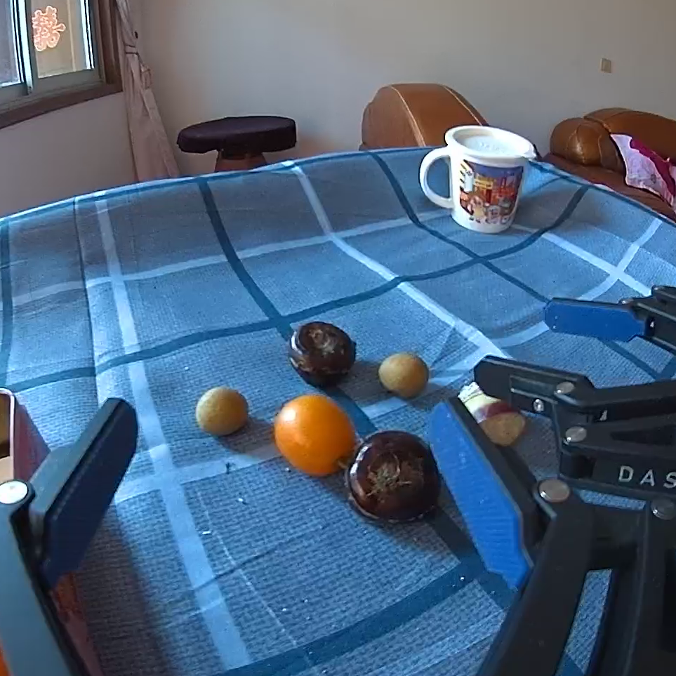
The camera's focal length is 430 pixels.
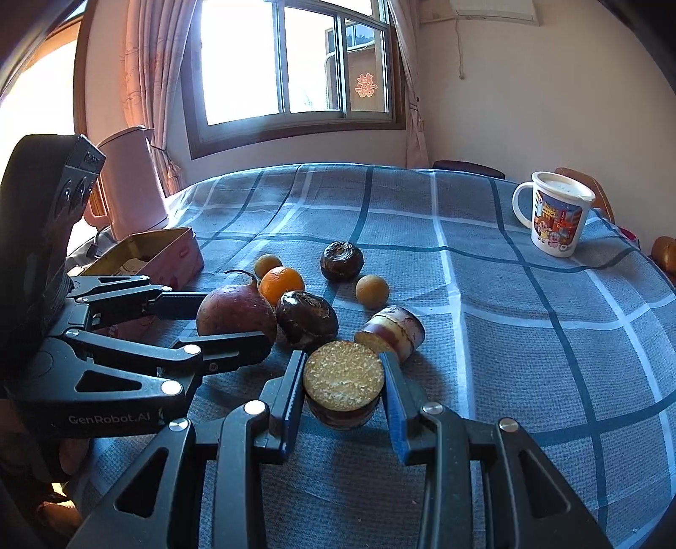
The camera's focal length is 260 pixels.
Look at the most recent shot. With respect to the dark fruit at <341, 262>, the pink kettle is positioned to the left in the frame.
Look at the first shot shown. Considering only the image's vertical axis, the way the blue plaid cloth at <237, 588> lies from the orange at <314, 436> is down.
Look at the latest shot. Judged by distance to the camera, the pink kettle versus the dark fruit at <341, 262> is farther.
